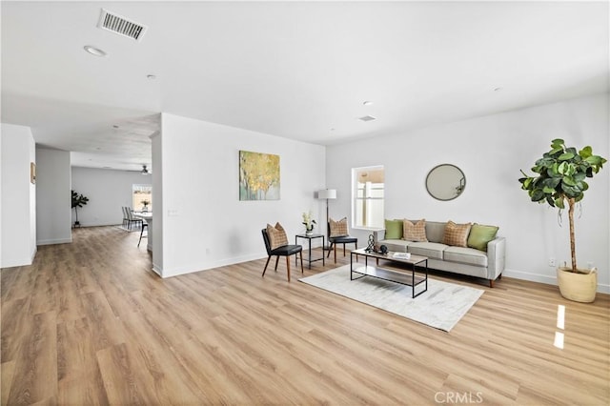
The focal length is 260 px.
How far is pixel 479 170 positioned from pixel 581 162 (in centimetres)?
144

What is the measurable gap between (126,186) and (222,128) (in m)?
10.4

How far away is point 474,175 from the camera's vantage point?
4.82m

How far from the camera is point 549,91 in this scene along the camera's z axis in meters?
3.56

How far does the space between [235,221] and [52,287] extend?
9.75 ft

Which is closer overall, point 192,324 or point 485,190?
point 192,324

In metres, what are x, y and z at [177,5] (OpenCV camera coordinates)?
(-0.94, -1.47, 1.93)

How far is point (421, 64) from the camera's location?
112 inches

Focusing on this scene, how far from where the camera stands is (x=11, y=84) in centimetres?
325

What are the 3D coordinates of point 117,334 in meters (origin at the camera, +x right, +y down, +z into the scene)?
(-1.89, 1.32, 2.63)

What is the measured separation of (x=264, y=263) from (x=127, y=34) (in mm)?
4250

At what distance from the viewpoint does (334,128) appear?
545 cm

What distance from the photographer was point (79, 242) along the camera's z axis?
7.87 meters

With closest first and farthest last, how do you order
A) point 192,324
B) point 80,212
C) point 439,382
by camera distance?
point 439,382, point 192,324, point 80,212

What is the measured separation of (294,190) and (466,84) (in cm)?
426

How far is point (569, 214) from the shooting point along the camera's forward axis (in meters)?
3.59

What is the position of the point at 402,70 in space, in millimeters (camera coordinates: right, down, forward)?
(1111, -1513, 2965)

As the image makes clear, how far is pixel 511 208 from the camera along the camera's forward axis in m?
4.44

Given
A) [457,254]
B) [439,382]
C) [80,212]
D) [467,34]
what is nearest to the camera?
[439,382]

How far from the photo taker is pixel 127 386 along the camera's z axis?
190 cm

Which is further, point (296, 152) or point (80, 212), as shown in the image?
point (80, 212)

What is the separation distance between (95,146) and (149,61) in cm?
585

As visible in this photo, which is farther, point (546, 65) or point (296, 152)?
point (296, 152)
